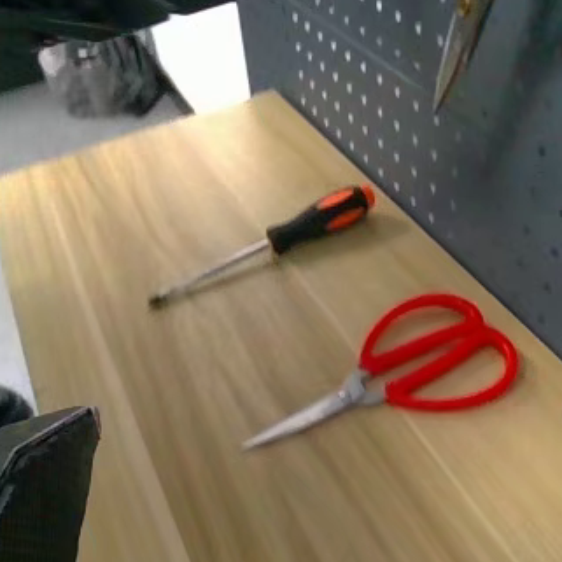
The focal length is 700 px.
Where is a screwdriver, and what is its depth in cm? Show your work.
Pixel: (338, 210)
Edge pixels: (149, 305), (373, 193)
Size in pixels = √((373 - 149)² + (305 - 193)²) = 250 px
Real size ≈ 18.0 cm
Distance from the camera = focal length · real size / size in pixels = 700 · 18.0 / 250 = 50.4 cm
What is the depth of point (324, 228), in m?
0.499
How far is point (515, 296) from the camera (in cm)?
44.4
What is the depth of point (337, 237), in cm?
50.5
